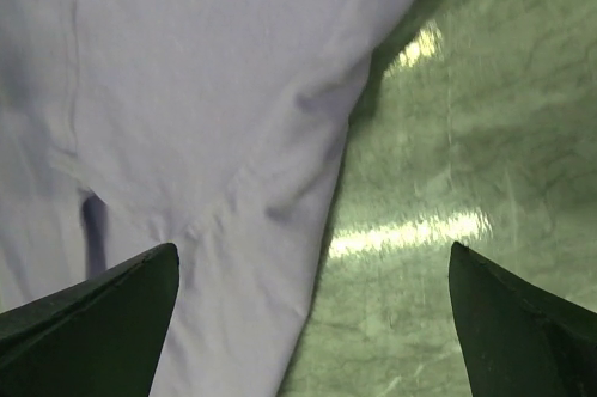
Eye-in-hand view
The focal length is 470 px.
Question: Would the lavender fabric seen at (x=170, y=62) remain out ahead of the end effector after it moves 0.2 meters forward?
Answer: no

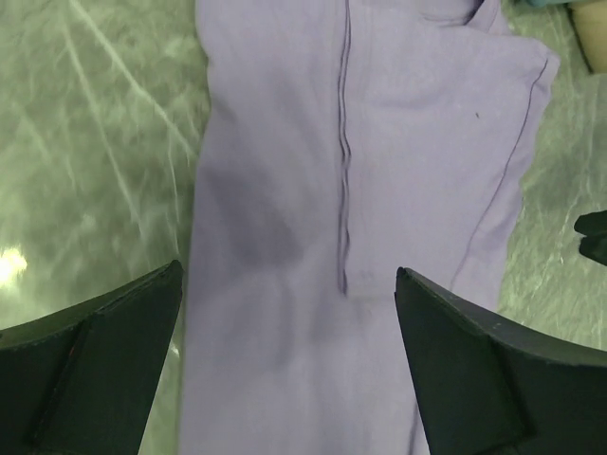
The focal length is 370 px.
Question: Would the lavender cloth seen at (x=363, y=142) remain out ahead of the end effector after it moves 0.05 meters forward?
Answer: yes

